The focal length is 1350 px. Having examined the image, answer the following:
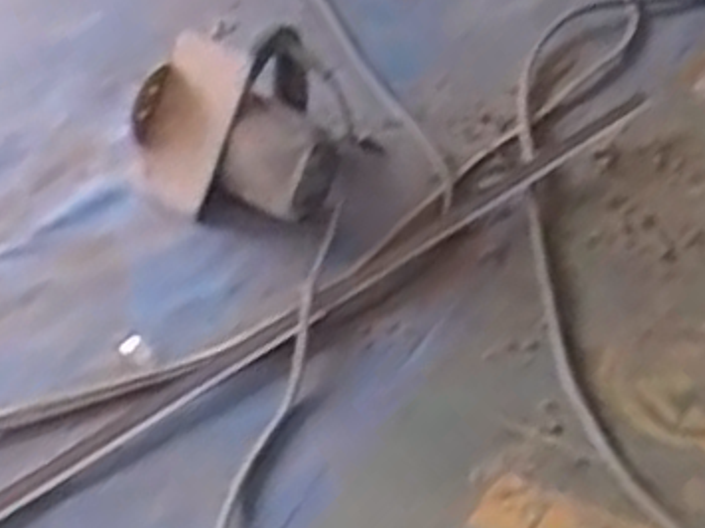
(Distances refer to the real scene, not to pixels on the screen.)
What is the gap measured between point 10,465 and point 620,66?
0.753 metres

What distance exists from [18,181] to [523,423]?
21.99 inches

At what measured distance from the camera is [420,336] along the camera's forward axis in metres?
1.156

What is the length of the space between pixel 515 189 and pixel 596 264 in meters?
0.108

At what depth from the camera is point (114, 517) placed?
3.418ft

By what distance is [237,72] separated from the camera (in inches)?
50.47

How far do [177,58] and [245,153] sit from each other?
0.127 metres

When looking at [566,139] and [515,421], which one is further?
[566,139]

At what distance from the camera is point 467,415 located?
1.150 m

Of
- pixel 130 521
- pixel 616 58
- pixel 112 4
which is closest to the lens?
pixel 130 521

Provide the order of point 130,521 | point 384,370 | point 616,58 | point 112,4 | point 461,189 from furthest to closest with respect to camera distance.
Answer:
point 112,4, point 616,58, point 461,189, point 384,370, point 130,521

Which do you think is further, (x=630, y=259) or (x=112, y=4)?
(x=112, y=4)

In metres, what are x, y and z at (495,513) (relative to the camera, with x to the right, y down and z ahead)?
(0.110, 0.192, 1.041)

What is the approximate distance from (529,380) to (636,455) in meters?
0.119

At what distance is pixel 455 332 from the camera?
4.037 feet

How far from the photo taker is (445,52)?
4.829 ft

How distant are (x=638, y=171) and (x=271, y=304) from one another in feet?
1.413

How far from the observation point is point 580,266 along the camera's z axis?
1.269 meters

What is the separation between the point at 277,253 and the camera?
48.18 inches

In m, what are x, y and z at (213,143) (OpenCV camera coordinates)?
(-0.132, -0.115, 1.294)

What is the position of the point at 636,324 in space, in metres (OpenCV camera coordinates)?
(0.257, 0.055, 1.217)

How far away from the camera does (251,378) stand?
1128 mm

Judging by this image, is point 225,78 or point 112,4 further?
point 112,4
